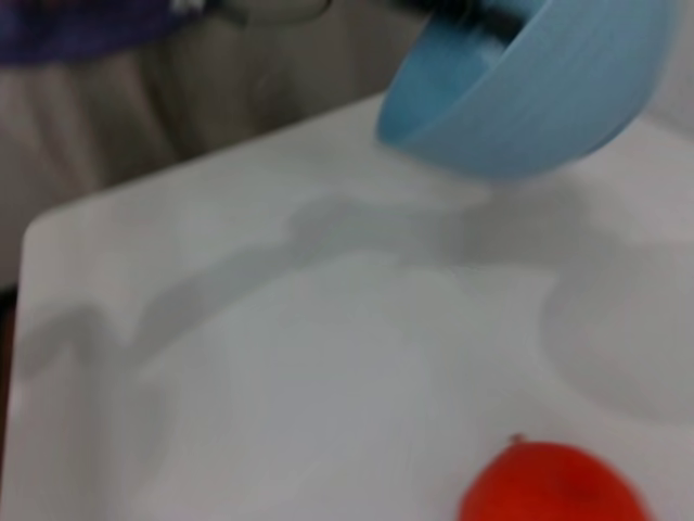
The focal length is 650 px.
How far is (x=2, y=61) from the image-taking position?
26.98 inches

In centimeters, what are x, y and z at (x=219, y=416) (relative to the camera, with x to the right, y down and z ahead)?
(-8.4, 9.6, 41.2)

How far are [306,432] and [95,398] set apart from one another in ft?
0.509

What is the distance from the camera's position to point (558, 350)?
401mm

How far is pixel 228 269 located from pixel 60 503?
0.683 ft

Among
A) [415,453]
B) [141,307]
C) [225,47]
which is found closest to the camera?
[415,453]

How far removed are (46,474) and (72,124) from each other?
1.580ft

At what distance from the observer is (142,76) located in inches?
30.35

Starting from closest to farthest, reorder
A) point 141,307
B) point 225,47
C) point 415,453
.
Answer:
point 415,453
point 141,307
point 225,47

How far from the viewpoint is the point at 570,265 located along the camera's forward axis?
1.490ft

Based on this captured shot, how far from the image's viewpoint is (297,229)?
552mm

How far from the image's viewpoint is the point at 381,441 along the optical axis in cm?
37.5

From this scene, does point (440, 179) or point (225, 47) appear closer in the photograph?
point (440, 179)

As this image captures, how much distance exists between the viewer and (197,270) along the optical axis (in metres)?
0.537

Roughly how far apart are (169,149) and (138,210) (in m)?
0.226

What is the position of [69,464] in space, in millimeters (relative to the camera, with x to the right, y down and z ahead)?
(-173, 123, 404)

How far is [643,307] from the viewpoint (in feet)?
1.358

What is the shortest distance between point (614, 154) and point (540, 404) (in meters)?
0.264

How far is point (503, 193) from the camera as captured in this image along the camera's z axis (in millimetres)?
530

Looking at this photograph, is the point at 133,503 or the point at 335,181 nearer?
the point at 133,503

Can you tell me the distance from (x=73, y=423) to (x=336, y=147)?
34.7 centimetres

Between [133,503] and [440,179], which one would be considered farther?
[440,179]

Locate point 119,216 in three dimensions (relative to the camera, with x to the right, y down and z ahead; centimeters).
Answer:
(-22.3, -4.3, 62.9)
